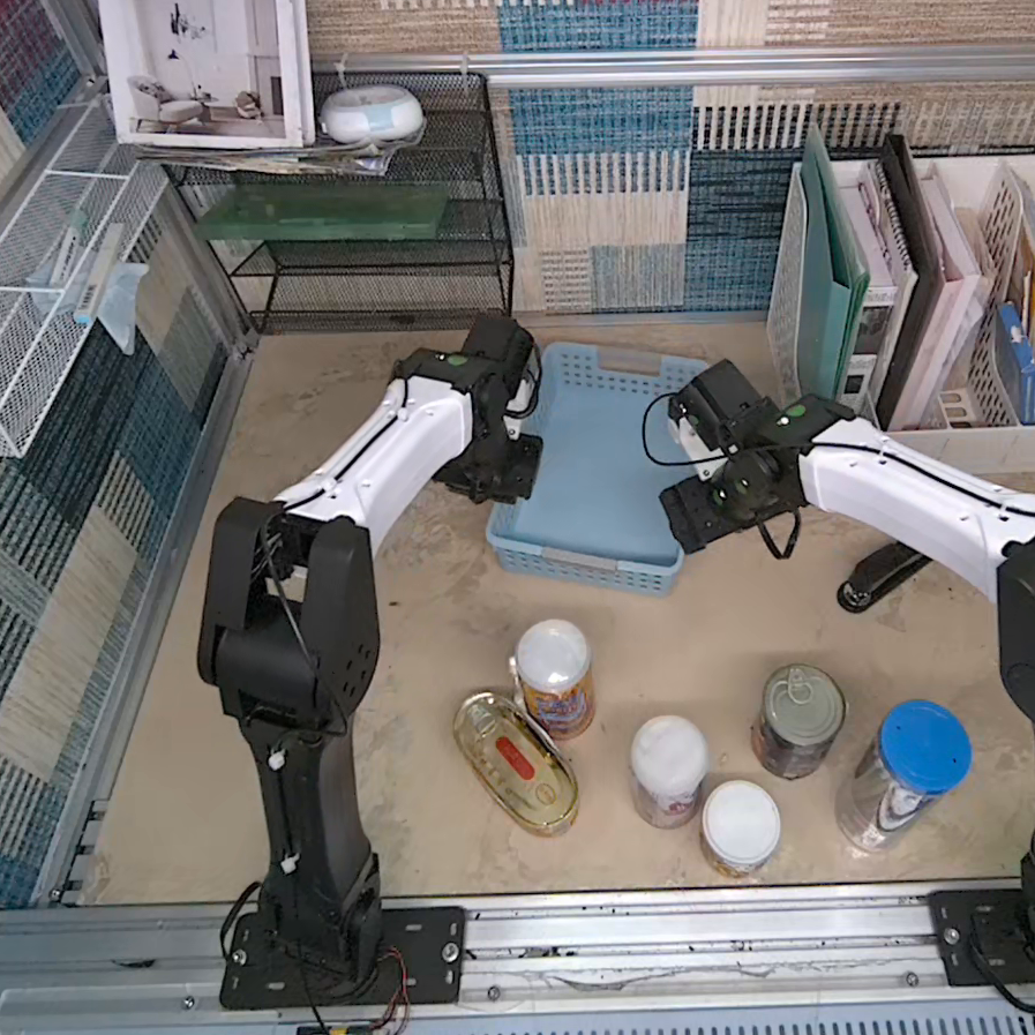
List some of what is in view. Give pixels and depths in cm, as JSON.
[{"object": "dark tomato tin can", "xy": [803, 711], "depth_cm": 78.4}, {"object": "orange fruit can white lid", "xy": [742, 819], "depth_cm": 75.9}, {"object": "green folder", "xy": [833, 283], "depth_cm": 83.0}, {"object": "white round device", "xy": [359, 113], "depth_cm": 87.1}, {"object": "black wire shelf", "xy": [396, 217], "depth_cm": 101.9}, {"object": "pink book in organizer", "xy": [945, 361], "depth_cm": 99.3}]
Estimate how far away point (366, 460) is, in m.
0.588
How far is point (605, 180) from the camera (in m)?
1.107
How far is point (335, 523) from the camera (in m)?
0.533
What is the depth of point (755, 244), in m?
1.185
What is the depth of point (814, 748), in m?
0.775
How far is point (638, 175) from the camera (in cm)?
110.0
